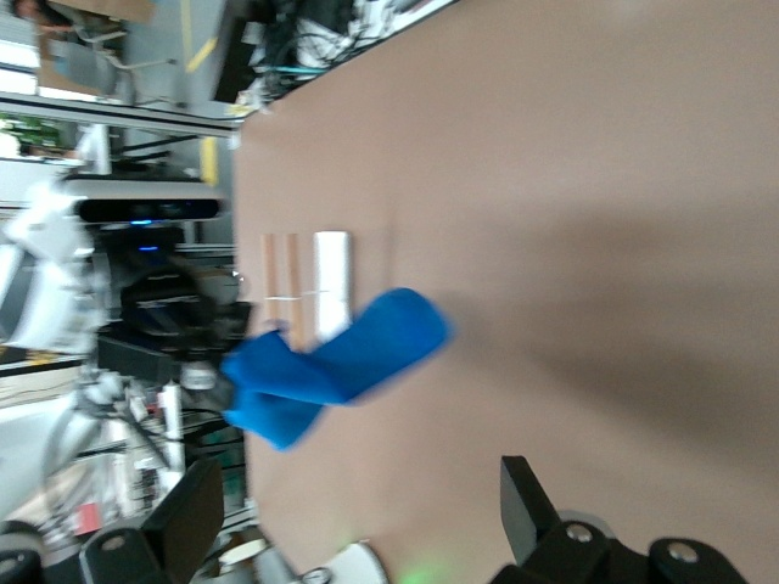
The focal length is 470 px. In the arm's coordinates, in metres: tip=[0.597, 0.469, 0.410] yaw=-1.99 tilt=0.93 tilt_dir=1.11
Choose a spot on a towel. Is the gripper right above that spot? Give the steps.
Towel: pixel (347, 359)
Going straight down, the gripper lands at: (748, 336)
Gap right in the image ≈ -0.240 m
Gap up in the image ≈ -0.025 m
Image right, in the arm's axes = (cos(yaw), sin(yaw)) = (cos(-1.99), sin(-1.99)) = (-0.407, -0.913)
Image up, in the arm's axes = (-sin(yaw), cos(yaw)) = (0.913, -0.407)
Move = gap right * image right + gap up * image up = -0.240 * (-0.407, -0.913) + (-0.025) * (0.913, -0.407) = (0.075, 0.229) m
Goal = tip + move = (0.597, 0.469) + (0.075, 0.229) = (0.672, 0.698) m
Distance to move = sqrt(0.075^2 + 0.229^2) = 0.241 m
Lined up (within 0.02 m)? 0.241 >= 0.02, so no
